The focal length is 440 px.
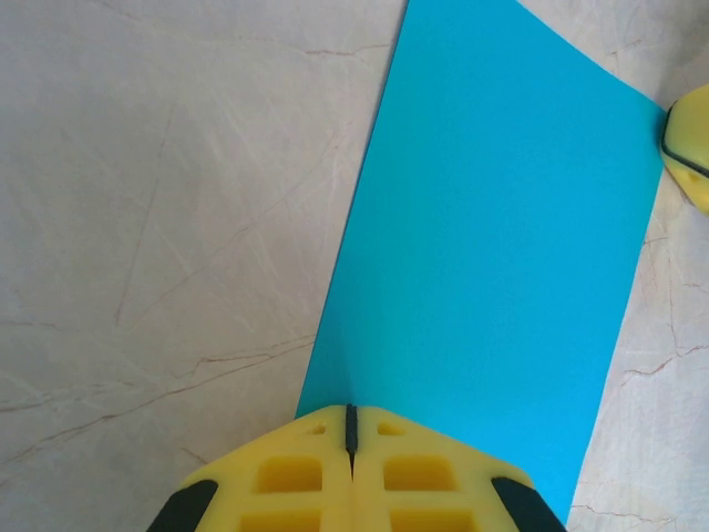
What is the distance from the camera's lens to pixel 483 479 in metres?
0.061

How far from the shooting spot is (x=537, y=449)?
0.131m

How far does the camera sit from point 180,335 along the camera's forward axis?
7.4 centimetres

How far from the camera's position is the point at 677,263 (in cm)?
14.7

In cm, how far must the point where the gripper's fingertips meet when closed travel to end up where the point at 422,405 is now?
2.1

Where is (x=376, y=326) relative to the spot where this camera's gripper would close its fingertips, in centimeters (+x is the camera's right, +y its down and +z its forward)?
(0.5, -2.3, 0.0)

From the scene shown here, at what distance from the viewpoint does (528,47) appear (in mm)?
97

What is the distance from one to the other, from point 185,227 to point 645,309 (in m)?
0.147

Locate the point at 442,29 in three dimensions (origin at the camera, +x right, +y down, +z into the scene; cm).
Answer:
(1.9, -4.7, 8.6)

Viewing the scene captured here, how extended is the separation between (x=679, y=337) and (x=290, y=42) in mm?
171

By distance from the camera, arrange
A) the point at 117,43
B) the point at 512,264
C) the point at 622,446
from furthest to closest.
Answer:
the point at 622,446 > the point at 512,264 > the point at 117,43

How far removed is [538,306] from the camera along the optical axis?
0.384ft

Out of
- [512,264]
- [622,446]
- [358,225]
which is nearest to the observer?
[358,225]

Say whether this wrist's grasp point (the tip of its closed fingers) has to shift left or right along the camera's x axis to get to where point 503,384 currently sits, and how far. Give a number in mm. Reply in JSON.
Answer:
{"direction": "right", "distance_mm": 41}

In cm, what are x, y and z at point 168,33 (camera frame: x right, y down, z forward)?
(-2.7, -3.5, 6.4)

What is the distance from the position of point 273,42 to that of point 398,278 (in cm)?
5.1

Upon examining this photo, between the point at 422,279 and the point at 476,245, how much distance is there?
0.017m

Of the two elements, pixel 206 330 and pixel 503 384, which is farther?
pixel 503 384

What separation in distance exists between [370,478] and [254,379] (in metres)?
0.030

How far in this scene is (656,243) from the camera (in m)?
0.139

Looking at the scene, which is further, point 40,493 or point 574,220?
point 574,220

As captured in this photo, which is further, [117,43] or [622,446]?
[622,446]

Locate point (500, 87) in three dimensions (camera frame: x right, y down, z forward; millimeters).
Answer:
(34, -40, 95)

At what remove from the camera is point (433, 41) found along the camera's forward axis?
0.085 metres

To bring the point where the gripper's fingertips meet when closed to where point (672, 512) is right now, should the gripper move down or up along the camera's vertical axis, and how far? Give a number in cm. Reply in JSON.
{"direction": "down", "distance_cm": 7.2}

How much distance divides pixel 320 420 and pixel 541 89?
0.089 m

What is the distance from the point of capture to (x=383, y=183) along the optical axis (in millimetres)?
87
